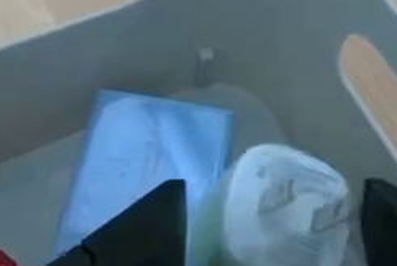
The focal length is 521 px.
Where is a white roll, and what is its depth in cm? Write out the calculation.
Position in the image: (285, 210)
Endpoints: (217, 212), (349, 229)
Span in pixels = √((349 - 217)² + (229 - 212)²) = 133 px
True span ≈ 2.9 cm
Distance from the camera = focal length × true span / span in pixels = 521 × 2.9 / 133 = 11.4 cm
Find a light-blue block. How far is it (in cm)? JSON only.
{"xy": [142, 163], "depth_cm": 15.2}
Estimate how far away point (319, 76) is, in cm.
15.5
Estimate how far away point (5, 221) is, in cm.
16.8
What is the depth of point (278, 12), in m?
0.155
